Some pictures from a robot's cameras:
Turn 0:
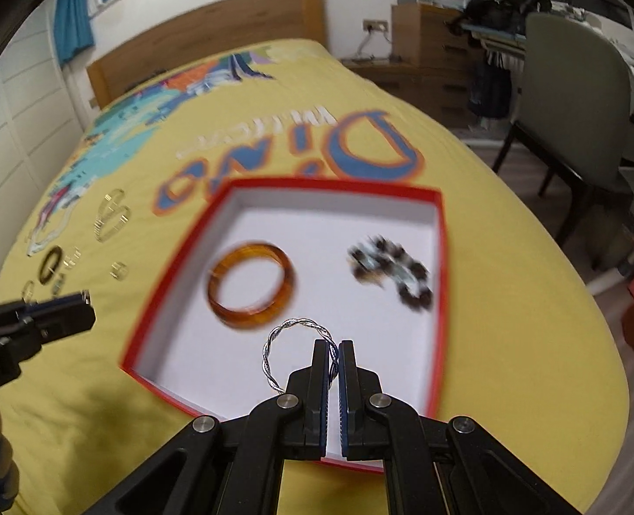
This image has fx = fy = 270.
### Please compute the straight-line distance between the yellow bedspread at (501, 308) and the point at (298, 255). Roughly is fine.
17 cm

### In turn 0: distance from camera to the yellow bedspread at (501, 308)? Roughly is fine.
17 cm

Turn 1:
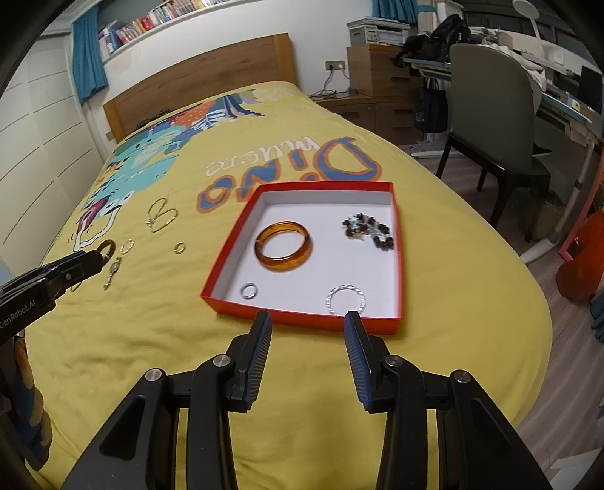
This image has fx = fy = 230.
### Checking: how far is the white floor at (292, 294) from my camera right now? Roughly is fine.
26 cm

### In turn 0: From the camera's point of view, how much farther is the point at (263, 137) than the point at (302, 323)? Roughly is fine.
19 cm

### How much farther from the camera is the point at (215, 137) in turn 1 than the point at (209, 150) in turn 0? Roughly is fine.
36 cm

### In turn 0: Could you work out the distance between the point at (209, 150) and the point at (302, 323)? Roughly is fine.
34 cm

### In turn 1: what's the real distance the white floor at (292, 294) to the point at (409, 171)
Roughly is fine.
33 cm

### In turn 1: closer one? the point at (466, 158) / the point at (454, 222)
the point at (454, 222)

